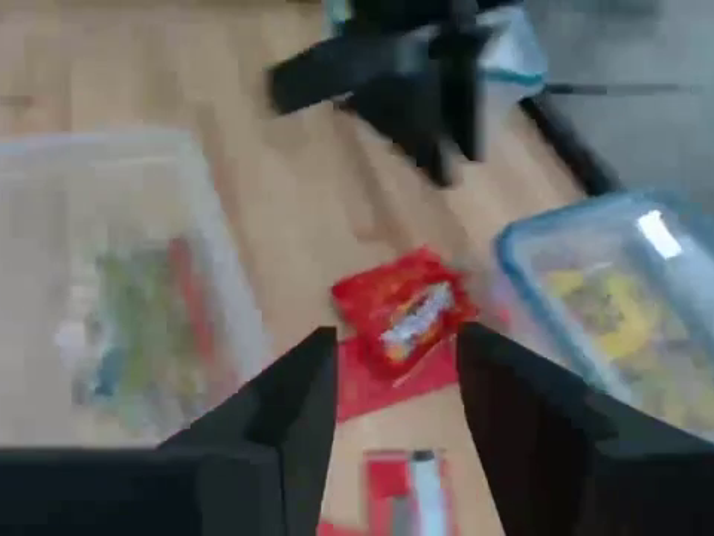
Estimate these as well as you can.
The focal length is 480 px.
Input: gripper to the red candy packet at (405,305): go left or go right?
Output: right
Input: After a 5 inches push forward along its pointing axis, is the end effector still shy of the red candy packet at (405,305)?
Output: Yes
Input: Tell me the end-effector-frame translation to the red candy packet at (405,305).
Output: Right by 0.8 inches, down by 2.8 inches and forward by 7.1 inches
